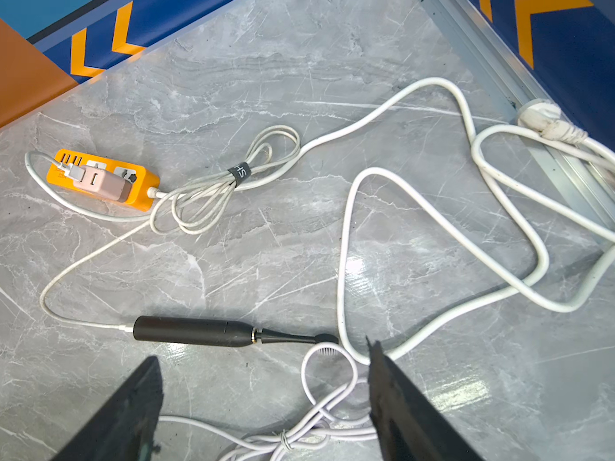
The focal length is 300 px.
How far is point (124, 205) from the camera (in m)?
0.383
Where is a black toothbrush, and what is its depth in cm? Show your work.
Pixel: (212, 332)
Opposite edges: (133, 328), (338, 339)
Size in pixels = sqrt((338 - 133)^2 + (339 - 328)^2) = 205 px
Physical size ≈ 22.0 cm
Depth = focal length * physical size / size in pixels = 300 * 22.0 / 205 = 32.2 cm
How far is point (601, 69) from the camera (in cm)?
29.2
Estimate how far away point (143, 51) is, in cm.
48.9
